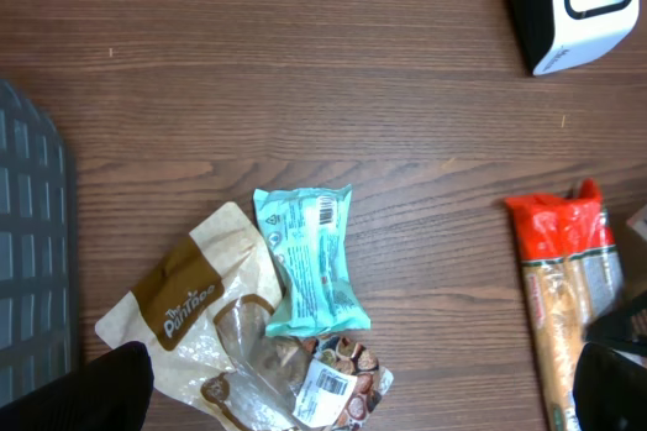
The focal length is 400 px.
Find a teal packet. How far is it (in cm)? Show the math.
Pixel: (301, 215)
Opposite edges: (304, 189), (319, 333)
Apparent span = √((319 − 304)² + (333 − 189)²) = 145 px
Real span ≈ 12.3 cm
Distance from the camera = focal length × real span / apparent span = 400 × 12.3 / 145 = 33.9 cm
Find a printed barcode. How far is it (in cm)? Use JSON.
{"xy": [332, 384], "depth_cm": 30.9}
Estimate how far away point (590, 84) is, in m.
0.416
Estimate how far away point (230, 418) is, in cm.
32.3
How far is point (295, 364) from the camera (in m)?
0.321
